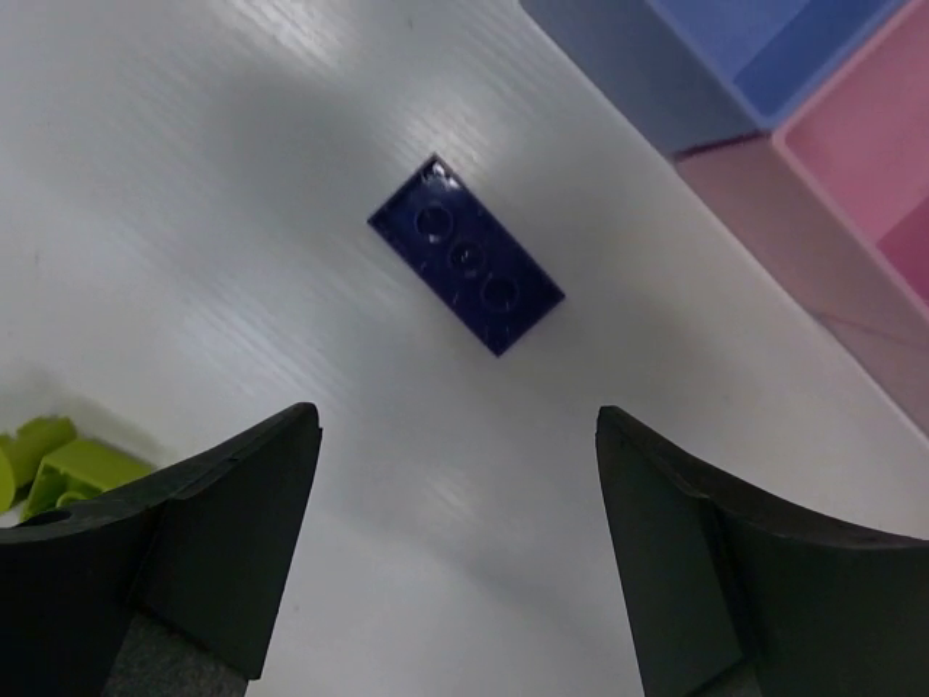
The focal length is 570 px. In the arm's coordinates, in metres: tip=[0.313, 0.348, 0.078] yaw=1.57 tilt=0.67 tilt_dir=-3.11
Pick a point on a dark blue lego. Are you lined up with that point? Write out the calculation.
Dark blue lego: pixel (433, 221)
Going straight down, the gripper lands at: (466, 363)
Error right in the picture ≈ -0.011 m
Error up in the picture ≈ 0.051 m
Picture right, in the arm's axes = (cos(yaw), sin(yaw)) = (cos(1.57), sin(1.57)) = (0.001, 1.000)
Picture up, in the arm's axes = (-sin(yaw), cos(yaw)) = (-1.000, 0.001)
Move = error right * picture right + error up * picture up = -0.011 * (0.001, 1.000) + 0.051 * (-1.000, 0.001) = (-0.051, -0.011) m
Goal = tip + move = (0.313, 0.348) + (-0.051, -0.011) = (0.262, 0.337) m
Length of the move = sqrt((-0.051)^2 + (-0.011)^2) = 0.052 m
Lined up (within 0.02 m)? 0.052 >= 0.02, so no
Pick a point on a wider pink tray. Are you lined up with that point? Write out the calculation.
Wider pink tray: pixel (823, 199)
Going straight down, the gripper lands at: (466, 363)
Error right in the picture ≈ 0.082 m
Error up in the picture ≈ 0.055 m
Picture right, in the arm's axes = (cos(yaw), sin(yaw)) = (cos(1.57), sin(1.57)) = (0.001, 1.000)
Picture up, in the arm's axes = (-sin(yaw), cos(yaw)) = (-1.000, 0.001)
Move = error right * picture right + error up * picture up = 0.082 * (0.001, 1.000) + 0.055 * (-1.000, 0.001) = (-0.055, 0.082) m
Goal = tip + move = (0.313, 0.348) + (-0.055, 0.082) = (0.258, 0.430) m
Length of the move = sqrt((-0.055)^2 + 0.082^2) = 0.099 m
Lined up (within 0.02 m)? 0.099 >= 0.02, so no
